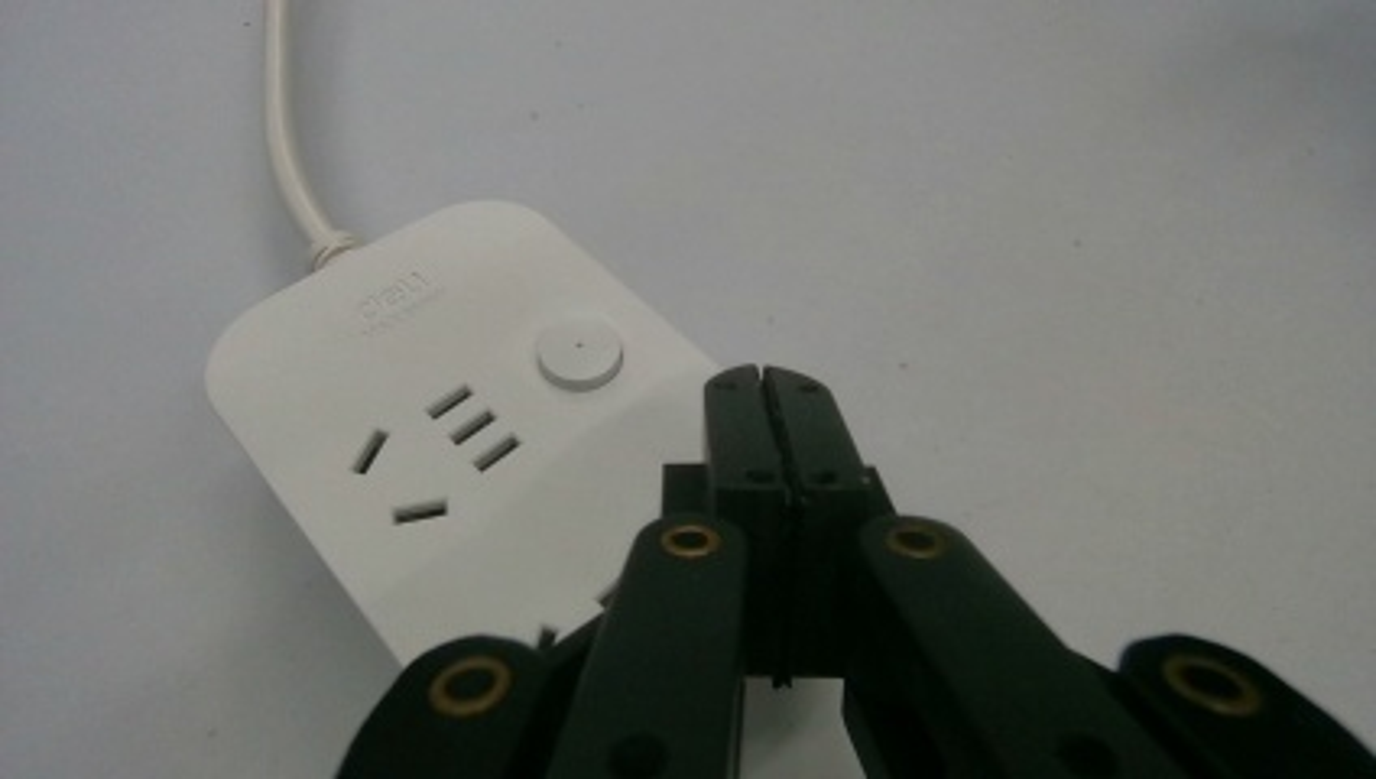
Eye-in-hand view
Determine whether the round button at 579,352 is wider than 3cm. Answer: No.
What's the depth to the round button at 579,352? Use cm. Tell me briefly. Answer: 12.0cm, roughly.
